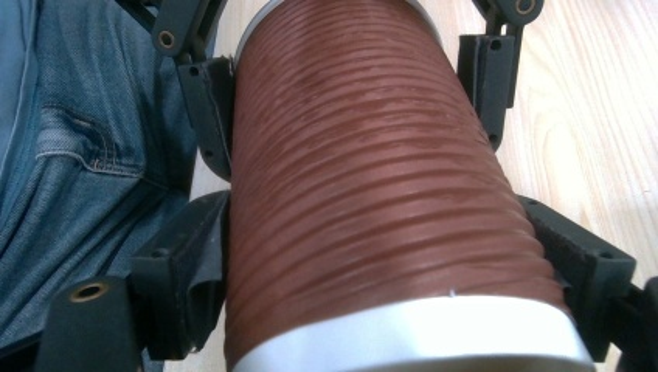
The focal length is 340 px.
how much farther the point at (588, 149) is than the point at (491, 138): 13.5 cm.
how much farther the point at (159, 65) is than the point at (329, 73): 20.7 cm.
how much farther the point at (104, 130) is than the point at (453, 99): 17.6 cm.
